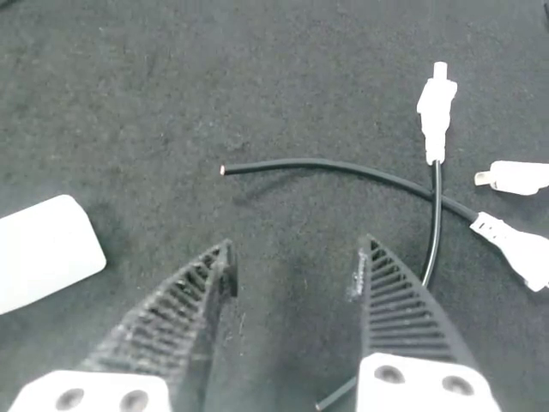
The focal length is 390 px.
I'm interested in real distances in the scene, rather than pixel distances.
Operator: Distance between the point at (x=75, y=112) and the point at (x=25, y=194) please
Round it. Say it as you would aloud.
Robot: five centimetres
Operator: what depth is the point at (x=25, y=194) at
Round it. Say it as you would aloud.
Robot: seventeen centimetres
Operator: Between the point at (x=166, y=302) and the point at (x=243, y=289), what's the distance? Round it. Say it as you would aloud.
Robot: seven centimetres
